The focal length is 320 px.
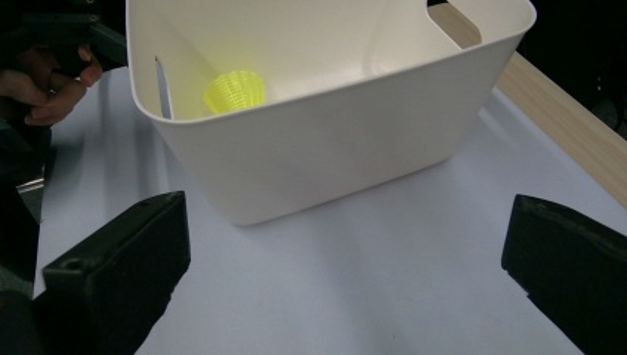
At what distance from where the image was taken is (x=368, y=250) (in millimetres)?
275

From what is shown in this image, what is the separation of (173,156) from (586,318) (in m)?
0.344

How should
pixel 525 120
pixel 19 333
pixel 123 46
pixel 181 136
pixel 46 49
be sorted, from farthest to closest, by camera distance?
pixel 525 120
pixel 46 49
pixel 123 46
pixel 181 136
pixel 19 333

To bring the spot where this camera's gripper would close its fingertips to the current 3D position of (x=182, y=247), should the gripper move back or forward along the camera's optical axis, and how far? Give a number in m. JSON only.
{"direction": "back", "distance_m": 0.030}

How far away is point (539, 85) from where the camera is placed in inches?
16.37

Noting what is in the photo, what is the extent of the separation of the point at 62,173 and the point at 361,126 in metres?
0.316

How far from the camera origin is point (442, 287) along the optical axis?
0.256 m

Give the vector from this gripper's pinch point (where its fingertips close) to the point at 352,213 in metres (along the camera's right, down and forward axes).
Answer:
(0.027, 0.027, 0.183)

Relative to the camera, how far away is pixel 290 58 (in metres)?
0.364

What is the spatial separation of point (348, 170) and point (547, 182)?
0.204 m

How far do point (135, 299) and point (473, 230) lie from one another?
0.282 meters

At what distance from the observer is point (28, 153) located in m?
0.282

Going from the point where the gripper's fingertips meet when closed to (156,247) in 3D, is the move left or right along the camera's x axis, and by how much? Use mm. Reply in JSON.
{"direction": "left", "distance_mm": 44}

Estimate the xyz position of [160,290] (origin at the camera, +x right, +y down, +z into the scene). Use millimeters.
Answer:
(-35, 26, 73)

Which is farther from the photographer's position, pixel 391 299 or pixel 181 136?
pixel 391 299

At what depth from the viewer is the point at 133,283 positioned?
6.4 cm

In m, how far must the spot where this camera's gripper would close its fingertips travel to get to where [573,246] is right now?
0.065

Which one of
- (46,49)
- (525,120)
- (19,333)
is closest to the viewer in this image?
(19,333)

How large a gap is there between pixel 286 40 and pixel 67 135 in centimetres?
26.8

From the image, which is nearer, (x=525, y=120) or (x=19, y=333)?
(x=19, y=333)

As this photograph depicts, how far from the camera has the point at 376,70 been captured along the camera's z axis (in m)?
0.394

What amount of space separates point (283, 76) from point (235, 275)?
0.752ft

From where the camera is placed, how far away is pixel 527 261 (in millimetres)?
79

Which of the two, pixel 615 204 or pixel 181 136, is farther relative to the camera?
pixel 615 204

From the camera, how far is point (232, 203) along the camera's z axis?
244mm

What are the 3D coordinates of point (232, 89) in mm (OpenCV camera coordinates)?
(-84, -92, 337)

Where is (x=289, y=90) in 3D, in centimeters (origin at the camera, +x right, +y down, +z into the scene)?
(-2.8, -10.2, 38.1)
